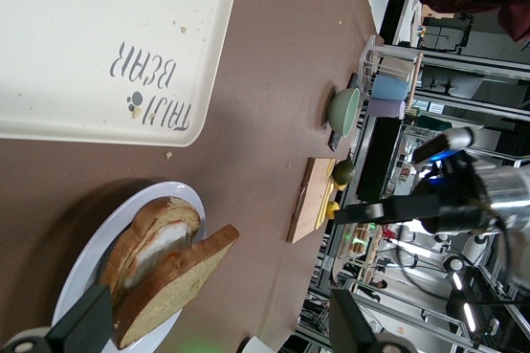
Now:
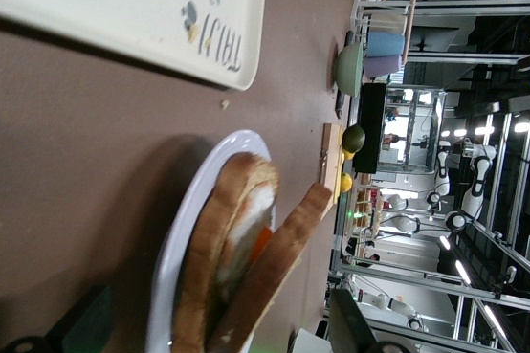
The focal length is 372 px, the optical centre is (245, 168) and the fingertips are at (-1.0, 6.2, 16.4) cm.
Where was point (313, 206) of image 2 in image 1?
[212, 244]
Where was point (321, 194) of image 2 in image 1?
[225, 235]
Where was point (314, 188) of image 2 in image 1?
[221, 230]
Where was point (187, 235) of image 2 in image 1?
[100, 252]
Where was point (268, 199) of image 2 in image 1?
[177, 234]
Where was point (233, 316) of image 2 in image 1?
[121, 312]
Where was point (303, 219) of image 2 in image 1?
[191, 254]
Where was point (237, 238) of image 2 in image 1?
[142, 259]
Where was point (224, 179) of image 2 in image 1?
[139, 217]
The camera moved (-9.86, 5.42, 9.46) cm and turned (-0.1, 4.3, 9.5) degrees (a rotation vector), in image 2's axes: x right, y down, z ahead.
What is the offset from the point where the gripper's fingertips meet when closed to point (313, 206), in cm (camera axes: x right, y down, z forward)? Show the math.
In image 1: (212, 244)
Lens distortion: small
Corrected for the turn = (212, 244) rotated by (0.1, -4.3, -9.5) degrees = (197, 251)
Parallax in x = 197 - 313 = -116 px
Pixels from centre = 197 - 245 = -48 px
Depth = (focal length * move right - pixels from centre * move ahead) / parallax = (372 * (-9.86) - (-48) * 9.46) / (-116) = (-3667.92 - (-454.08)) / (-116) = -3213.84 / (-116) = 27.7 cm
Right of the camera = (x - centre x) * depth / focal length = (313 - 245) * 27.7 / 372 = 5.1 cm
Down from the camera = (y - centre y) * depth / focal length = (206 - 168) * 27.7 / 372 = 2.8 cm
From the fingertips = (right, down, depth) - fingertips = (5.1, 2.8, 27.7) - (-1.0, 6.2, 16.4) = (6.1, -3.4, 11.3) cm
Between the fingers? no
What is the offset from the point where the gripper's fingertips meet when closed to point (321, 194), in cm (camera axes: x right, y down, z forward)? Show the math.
In image 1: (225, 235)
Lens distortion: small
Corrected for the turn = (225, 235) rotated by (0.1, -4.3, -9.5) degrees = (208, 239)
Parallax in x = 208 - 321 = -113 px
Pixels from centre = 208 - 245 = -37 px
Depth = (focal length * move right - pixels from centre * move ahead) / parallax = (372 * (-9.86) - (-37) * 9.46) / (-113) = (-3667.92 - (-350.02)) / (-113) = -3317.9 / (-113) = 29.4 cm
Right of the camera = (x - centre x) * depth / focal length = (321 - 245) * 29.4 / 372 = 6.0 cm
Down from the camera = (y - centre y) * depth / focal length = (194 - 168) * 29.4 / 372 = 2.1 cm
From the fingertips = (right, down, depth) - fingertips = (6.0, 2.1, 29.4) - (-1.0, 6.2, 16.4) = (7.0, -4.1, 13.0) cm
Between the fingers? no
